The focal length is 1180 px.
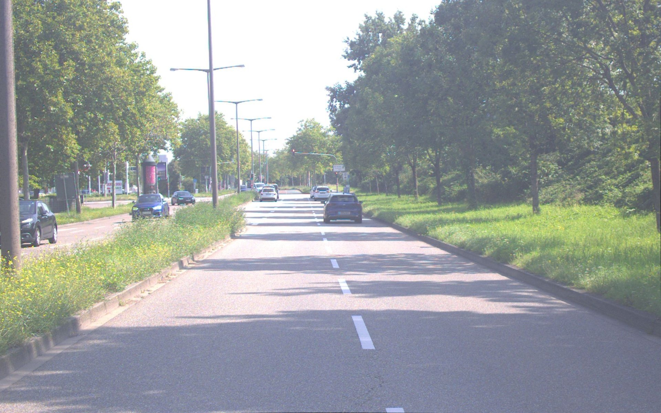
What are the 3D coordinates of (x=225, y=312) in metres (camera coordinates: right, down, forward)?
(-1.28, 1.36, 14.72)

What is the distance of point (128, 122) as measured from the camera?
79.6 meters

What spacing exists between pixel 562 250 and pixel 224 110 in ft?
91.7

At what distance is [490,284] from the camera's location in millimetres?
19107

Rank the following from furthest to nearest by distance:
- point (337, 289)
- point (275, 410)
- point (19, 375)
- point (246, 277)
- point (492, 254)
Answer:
1. point (492, 254)
2. point (246, 277)
3. point (337, 289)
4. point (19, 375)
5. point (275, 410)

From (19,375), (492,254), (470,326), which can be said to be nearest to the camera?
(19,375)

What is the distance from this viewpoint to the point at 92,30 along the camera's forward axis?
62637mm

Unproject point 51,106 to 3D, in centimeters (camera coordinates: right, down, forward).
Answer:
(-1548, -535, 6593)

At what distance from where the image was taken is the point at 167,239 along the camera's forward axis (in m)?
24.3

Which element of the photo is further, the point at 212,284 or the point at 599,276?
the point at 212,284

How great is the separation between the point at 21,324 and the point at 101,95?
5758 cm

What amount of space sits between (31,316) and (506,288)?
9.56 meters

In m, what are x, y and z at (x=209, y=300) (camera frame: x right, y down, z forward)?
(-1.64, 1.34, 16.21)

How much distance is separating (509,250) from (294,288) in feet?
19.9

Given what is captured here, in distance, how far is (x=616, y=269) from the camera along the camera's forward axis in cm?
1658

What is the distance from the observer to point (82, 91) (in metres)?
64.5

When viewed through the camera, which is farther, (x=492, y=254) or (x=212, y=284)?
(x=492, y=254)

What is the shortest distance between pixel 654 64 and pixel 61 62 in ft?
138

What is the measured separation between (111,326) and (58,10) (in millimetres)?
52582

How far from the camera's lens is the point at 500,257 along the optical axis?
78.2ft

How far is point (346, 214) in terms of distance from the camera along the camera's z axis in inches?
2153

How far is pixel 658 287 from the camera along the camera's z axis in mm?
14845

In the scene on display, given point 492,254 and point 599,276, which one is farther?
point 492,254
